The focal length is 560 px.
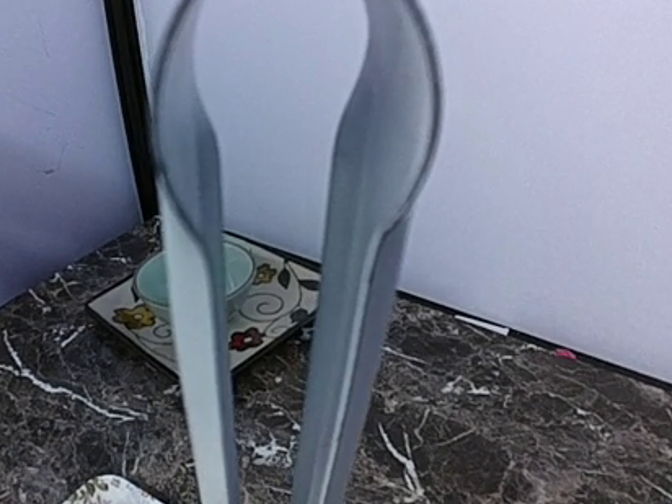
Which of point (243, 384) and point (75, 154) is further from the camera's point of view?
point (75, 154)

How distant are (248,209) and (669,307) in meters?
0.512

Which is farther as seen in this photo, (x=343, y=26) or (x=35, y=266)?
(x=35, y=266)

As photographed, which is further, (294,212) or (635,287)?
(294,212)

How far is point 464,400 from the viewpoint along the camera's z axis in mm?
473

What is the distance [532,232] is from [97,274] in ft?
1.660

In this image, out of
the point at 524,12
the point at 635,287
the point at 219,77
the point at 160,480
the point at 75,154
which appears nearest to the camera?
the point at 160,480

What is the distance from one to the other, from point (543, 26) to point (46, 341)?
57.7 centimetres

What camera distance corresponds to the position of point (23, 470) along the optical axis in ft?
1.282

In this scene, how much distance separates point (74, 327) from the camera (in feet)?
1.839

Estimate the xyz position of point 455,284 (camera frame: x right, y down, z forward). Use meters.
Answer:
(0.130, 0.035, 0.597)

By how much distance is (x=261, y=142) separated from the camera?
658mm

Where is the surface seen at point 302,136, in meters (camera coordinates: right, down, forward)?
(-0.037, -0.130, 0.621)

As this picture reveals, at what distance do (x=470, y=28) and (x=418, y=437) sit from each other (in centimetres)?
35.4

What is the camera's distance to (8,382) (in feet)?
1.577

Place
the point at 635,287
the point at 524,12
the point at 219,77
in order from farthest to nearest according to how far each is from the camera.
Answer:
the point at 219,77
the point at 635,287
the point at 524,12

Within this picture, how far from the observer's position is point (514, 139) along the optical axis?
49.1cm

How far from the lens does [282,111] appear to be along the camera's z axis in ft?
2.033

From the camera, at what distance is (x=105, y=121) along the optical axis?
2.360 feet

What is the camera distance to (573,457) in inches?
16.17

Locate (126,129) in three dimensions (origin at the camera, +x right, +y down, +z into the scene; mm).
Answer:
(-299, -178, 753)

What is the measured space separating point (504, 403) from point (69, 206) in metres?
0.598

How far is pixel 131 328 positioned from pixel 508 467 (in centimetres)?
38.0
